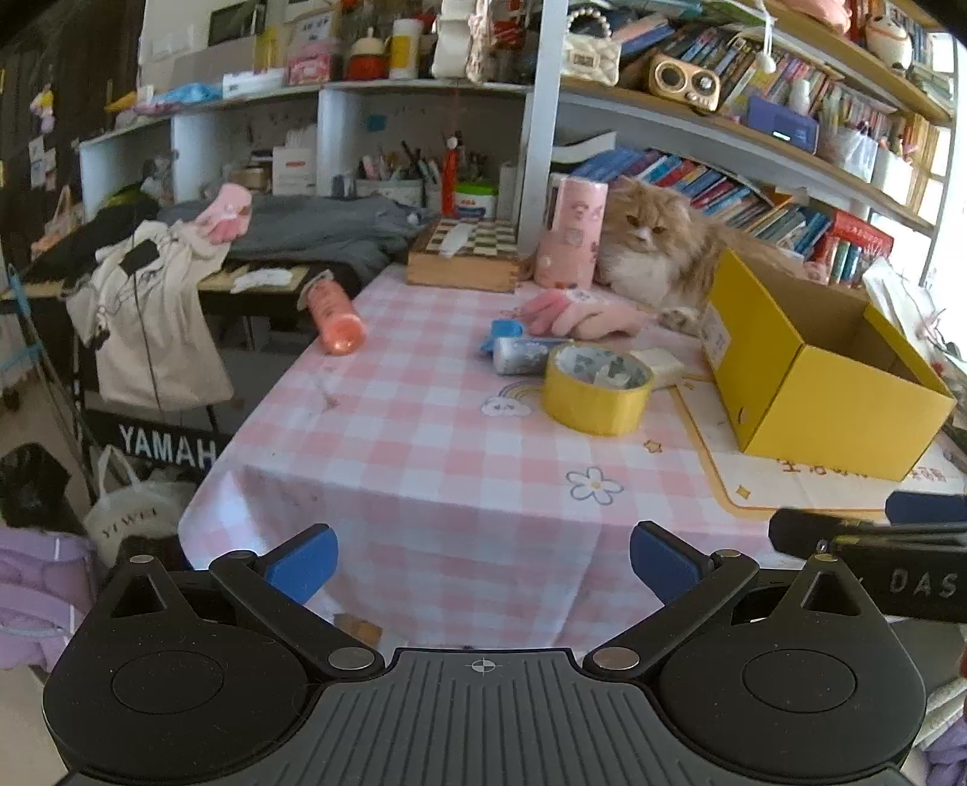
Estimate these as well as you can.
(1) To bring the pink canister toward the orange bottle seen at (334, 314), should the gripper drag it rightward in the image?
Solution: no
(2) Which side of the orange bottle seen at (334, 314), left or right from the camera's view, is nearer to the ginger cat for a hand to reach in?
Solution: right
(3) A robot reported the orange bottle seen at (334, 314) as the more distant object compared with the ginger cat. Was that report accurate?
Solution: no
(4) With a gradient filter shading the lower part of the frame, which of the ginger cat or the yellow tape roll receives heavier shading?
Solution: the yellow tape roll
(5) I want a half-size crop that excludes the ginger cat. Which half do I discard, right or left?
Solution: right
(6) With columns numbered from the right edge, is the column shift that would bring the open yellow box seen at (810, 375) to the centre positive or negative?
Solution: positive
